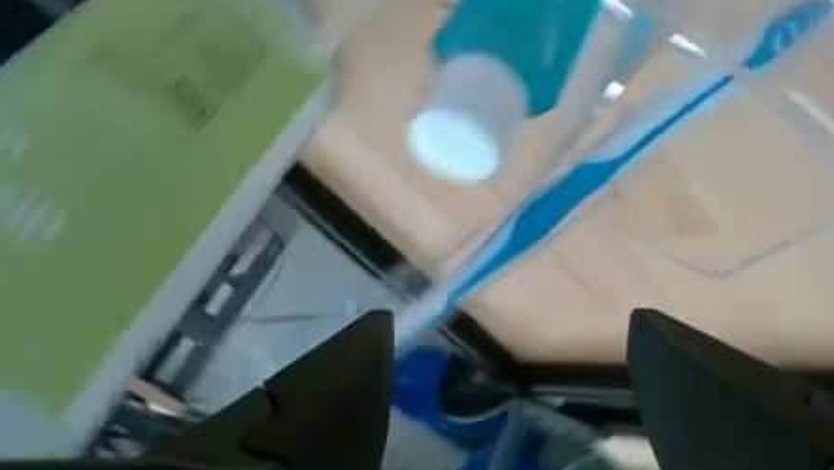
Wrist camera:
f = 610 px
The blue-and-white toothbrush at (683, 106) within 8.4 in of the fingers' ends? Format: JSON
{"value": true}
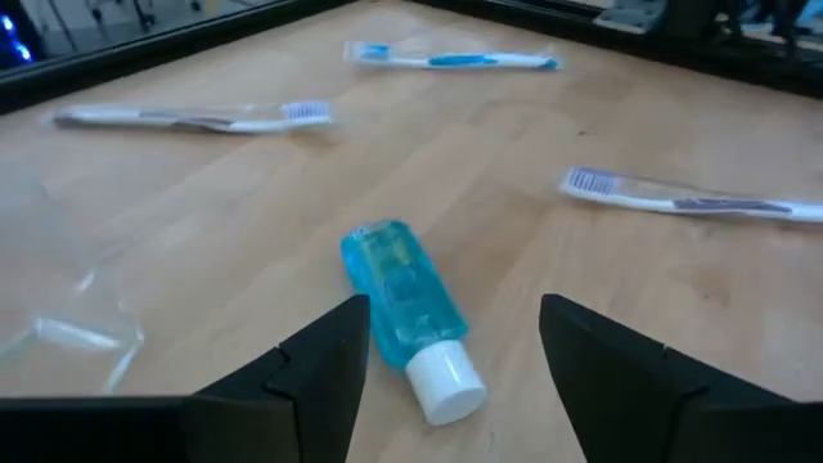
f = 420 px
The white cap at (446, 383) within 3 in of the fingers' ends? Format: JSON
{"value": true}
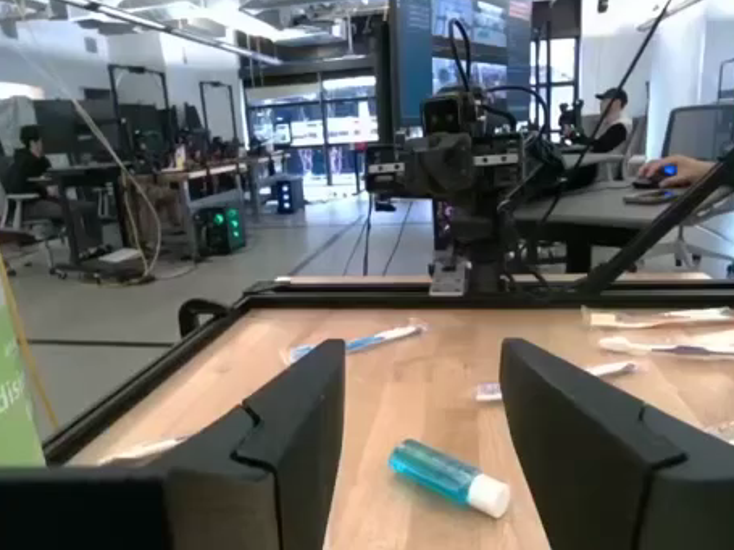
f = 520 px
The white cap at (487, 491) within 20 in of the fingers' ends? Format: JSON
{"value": true}
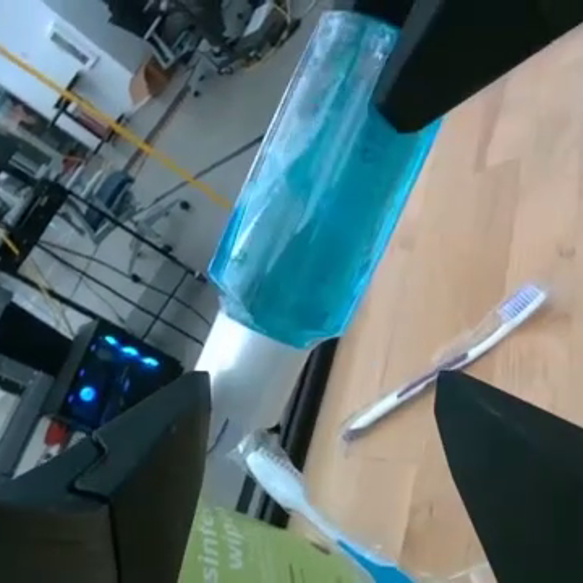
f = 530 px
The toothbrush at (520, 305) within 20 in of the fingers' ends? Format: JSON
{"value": true}
